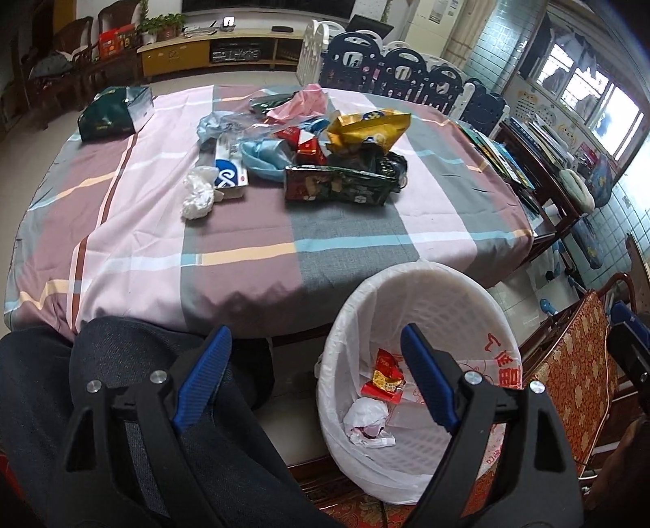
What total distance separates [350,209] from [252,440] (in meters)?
0.29

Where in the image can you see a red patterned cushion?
(577,365)

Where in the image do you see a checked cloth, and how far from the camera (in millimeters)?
(243, 252), 255 millimeters

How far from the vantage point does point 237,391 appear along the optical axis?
7.75 inches

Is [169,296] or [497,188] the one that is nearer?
[169,296]

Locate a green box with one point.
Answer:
(113,111)

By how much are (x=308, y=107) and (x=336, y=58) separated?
127.0 cm

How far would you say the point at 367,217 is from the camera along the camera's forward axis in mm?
318

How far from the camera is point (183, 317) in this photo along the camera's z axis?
215mm

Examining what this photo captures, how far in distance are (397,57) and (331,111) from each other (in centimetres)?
131.5

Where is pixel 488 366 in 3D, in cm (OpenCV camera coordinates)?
(24.8, 15.2, 26.9)

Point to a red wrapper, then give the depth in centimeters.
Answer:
[384,376], 38.3 centimeters

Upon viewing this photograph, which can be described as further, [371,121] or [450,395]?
[371,121]

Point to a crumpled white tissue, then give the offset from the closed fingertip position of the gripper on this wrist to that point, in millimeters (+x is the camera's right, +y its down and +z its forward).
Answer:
(367, 420), offset (82, 210, 190)

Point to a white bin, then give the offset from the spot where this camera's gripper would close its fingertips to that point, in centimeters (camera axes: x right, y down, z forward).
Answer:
[423,284], offset (13.8, -0.5, 16.5)

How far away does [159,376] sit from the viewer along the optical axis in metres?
0.07

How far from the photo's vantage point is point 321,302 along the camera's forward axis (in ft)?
0.88

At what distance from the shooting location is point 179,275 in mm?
224

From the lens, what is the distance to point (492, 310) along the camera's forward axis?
270 millimetres

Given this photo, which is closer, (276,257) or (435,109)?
(276,257)

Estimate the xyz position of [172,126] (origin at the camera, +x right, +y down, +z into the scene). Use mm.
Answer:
(-258, -245, 353)

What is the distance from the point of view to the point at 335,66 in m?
1.21

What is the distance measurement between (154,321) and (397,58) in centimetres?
182.2
